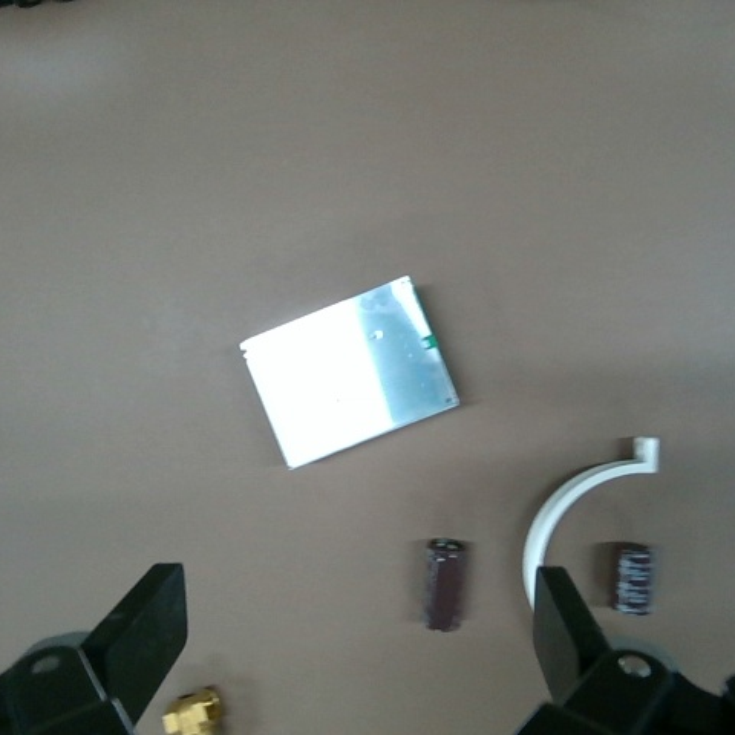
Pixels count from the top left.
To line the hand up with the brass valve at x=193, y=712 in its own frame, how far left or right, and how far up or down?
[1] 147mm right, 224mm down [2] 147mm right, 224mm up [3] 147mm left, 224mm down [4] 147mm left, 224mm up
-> [3]
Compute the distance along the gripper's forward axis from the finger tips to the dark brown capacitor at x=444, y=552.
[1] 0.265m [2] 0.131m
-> [1]
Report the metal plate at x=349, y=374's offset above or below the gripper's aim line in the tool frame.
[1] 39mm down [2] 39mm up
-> [2]
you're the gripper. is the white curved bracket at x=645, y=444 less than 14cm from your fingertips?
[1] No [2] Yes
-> [1]
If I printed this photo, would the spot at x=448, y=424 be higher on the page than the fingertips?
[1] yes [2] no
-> [1]
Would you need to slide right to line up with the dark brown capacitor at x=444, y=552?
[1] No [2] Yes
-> [2]
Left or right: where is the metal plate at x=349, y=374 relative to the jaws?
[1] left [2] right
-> [1]
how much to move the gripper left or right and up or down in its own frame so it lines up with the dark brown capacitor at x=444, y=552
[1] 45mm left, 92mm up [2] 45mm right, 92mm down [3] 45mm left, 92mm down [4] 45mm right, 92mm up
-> [2]
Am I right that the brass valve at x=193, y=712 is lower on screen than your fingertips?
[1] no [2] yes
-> [2]
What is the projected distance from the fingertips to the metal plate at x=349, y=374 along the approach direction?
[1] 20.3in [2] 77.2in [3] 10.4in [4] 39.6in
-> [3]
